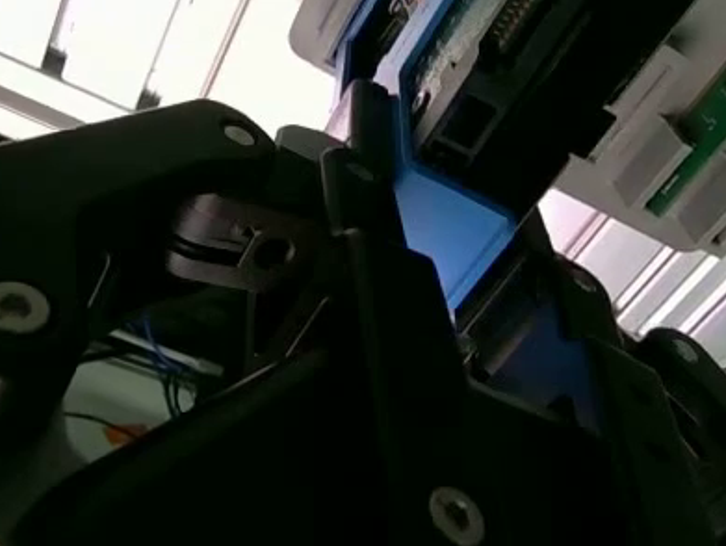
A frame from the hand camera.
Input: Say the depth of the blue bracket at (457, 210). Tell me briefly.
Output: The blue bracket at (457, 210) lies at roughly 12.4 cm from the camera.
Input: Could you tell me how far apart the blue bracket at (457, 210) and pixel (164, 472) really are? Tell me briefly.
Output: The actual distance between the blue bracket at (457, 210) and pixel (164, 472) is close to 7.2 cm.
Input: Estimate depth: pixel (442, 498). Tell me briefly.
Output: Pixel (442, 498) appears at a camera distance of 6.8 cm.
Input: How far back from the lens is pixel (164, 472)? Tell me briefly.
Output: The camera sees pixel (164, 472) at a depth of 6.6 cm.
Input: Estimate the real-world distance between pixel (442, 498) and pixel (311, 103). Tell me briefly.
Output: The distance from pixel (442, 498) to pixel (311, 103) is 25.1 cm.
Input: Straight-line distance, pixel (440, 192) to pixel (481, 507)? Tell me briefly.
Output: Measured point to point, pixel (440, 192) and pixel (481, 507) are 6.3 cm apart.
